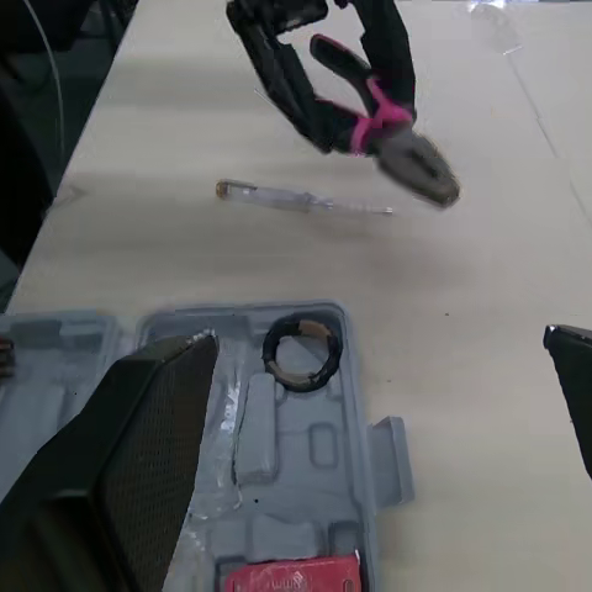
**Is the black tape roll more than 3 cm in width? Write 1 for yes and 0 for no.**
1

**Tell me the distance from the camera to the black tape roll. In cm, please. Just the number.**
29.2

